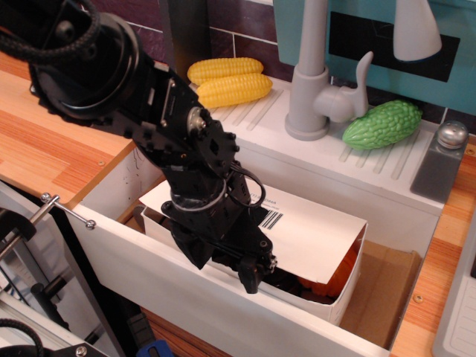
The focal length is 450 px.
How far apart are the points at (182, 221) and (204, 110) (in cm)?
12.1
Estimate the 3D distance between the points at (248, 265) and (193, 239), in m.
0.064
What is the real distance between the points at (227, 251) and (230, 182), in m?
0.063
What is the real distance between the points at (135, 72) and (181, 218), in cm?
18.4
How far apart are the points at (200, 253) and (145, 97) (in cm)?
20.1
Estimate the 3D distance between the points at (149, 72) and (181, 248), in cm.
19.0
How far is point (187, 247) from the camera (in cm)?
37.5
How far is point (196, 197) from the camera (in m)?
0.305
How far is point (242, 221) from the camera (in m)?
0.346
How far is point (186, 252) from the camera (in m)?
0.384
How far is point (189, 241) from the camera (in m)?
0.372
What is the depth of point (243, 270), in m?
0.341
